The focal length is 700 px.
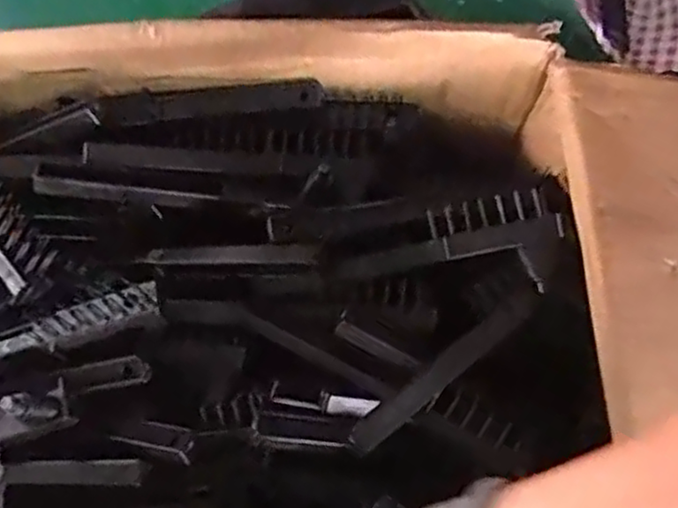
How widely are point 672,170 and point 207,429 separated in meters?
0.293

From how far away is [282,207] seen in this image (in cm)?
44.2

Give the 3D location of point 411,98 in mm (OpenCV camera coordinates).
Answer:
(48, -102, 462)

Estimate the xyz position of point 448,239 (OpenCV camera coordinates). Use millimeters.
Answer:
(62, -8, 398)

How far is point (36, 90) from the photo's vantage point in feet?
1.532

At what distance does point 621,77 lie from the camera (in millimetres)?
376

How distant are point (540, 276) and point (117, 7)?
55.6cm

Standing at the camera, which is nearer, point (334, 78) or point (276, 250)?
point (276, 250)

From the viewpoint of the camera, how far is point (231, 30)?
39.7 centimetres

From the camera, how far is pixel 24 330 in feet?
1.306

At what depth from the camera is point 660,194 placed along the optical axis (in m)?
0.372

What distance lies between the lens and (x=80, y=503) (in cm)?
39.4

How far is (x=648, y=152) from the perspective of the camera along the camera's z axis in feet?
1.226

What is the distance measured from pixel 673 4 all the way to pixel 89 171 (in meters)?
0.354

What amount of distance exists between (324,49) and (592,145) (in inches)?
6.42

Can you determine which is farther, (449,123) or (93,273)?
(449,123)

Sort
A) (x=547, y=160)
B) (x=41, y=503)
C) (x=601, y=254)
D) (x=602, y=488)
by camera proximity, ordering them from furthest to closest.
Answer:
(x=547, y=160), (x=41, y=503), (x=601, y=254), (x=602, y=488)

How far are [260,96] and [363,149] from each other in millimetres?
76

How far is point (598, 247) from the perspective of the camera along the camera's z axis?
35.3 centimetres

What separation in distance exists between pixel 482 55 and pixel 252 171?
6.10 inches

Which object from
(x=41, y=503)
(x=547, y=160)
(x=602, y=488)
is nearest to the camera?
(x=602, y=488)

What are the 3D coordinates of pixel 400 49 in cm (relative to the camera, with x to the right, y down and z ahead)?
(3.6, -11.8, 40.8)

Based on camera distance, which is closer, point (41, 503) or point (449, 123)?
point (41, 503)
